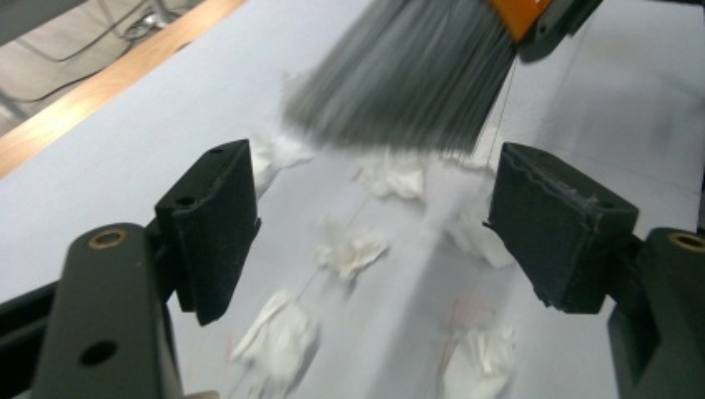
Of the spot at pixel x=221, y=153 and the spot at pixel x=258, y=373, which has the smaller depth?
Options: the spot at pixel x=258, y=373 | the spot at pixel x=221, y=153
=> the spot at pixel x=221, y=153
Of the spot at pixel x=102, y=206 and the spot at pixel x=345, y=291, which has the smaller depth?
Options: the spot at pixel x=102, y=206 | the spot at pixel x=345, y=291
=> the spot at pixel x=345, y=291
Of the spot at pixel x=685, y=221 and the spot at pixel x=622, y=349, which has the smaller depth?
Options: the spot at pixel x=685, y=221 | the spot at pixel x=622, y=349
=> the spot at pixel x=622, y=349
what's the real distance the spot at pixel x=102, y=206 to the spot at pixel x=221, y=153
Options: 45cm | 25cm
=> 25cm
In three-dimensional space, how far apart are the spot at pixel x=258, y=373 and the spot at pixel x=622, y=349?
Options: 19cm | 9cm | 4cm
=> 19cm
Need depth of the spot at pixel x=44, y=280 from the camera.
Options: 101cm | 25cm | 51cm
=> 25cm
